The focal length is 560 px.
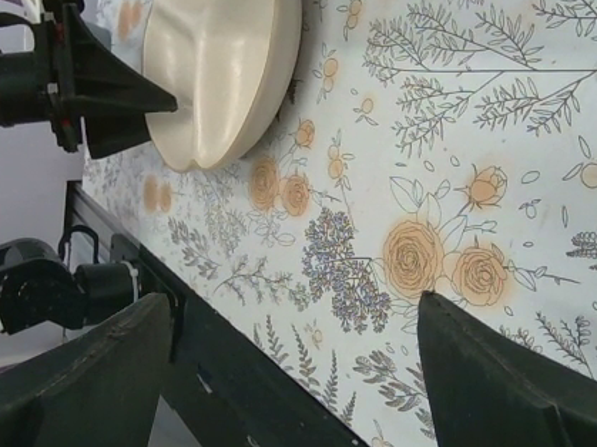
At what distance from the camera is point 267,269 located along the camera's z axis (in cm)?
38.9

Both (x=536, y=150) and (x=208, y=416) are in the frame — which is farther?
(x=208, y=416)

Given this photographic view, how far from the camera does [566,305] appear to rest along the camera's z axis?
0.21 meters

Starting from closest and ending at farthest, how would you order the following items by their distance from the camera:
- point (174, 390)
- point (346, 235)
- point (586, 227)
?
point (586, 227) → point (346, 235) → point (174, 390)

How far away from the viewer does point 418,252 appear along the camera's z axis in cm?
27.7

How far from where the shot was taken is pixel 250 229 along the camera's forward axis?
1.341 ft

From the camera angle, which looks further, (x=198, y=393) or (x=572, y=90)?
(x=198, y=393)

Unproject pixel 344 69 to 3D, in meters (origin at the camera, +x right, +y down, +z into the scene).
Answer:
(0.026, -0.089, 0.324)

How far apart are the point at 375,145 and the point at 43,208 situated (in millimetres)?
648

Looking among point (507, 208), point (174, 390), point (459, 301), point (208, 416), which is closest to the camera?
point (507, 208)

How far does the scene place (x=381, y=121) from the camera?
0.979ft

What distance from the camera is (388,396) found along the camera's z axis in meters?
0.29

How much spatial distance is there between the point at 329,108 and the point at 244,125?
0.06m

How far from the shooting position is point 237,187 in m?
0.42

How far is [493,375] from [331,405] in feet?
0.83

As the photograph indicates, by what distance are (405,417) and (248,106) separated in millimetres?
207

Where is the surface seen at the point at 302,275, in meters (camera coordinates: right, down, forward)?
(0.003, 0.033, 0.355)

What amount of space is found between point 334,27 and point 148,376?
0.850 feet

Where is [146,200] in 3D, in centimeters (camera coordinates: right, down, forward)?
(-15.8, -2.4, 58.0)

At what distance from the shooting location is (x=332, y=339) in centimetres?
33.1

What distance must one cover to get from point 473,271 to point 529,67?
0.09 m

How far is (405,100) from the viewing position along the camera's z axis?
0.28m

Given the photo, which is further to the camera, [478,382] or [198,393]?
[198,393]
